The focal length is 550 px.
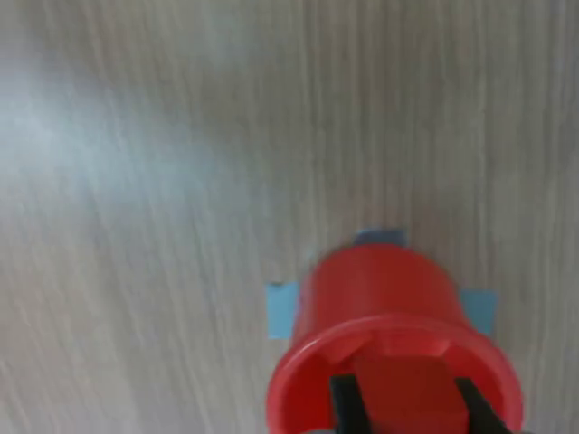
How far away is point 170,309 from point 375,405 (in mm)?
175

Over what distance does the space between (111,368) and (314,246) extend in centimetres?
13.4

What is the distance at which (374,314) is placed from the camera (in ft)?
0.650

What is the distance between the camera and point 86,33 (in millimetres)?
228

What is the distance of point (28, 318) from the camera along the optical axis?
11.50 inches

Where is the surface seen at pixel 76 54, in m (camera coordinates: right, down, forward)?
(-0.088, -0.068, 0.232)

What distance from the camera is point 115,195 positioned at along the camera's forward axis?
258mm

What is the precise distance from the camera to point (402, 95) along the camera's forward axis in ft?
0.757

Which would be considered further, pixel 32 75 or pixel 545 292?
pixel 545 292

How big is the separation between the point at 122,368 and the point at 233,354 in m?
0.062

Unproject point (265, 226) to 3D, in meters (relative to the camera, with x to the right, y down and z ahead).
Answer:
(-0.011, 0.004, 0.260)

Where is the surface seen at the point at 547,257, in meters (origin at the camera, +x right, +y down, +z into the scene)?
(0.120, 0.018, 0.258)

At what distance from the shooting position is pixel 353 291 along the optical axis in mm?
221

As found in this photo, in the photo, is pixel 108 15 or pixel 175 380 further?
pixel 175 380

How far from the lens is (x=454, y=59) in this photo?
0.733 feet

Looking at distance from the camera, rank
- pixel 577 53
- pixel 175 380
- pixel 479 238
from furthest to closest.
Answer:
pixel 175 380 > pixel 479 238 > pixel 577 53

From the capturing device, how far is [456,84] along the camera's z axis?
228mm

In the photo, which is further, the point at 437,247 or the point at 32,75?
the point at 437,247

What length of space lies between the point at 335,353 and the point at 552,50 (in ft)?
0.531

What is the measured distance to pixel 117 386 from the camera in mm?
308

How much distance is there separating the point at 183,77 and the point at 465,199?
13.4 cm

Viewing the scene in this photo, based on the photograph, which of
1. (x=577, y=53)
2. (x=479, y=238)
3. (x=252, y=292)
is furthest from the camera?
(x=252, y=292)

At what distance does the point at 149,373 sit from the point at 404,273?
155 mm
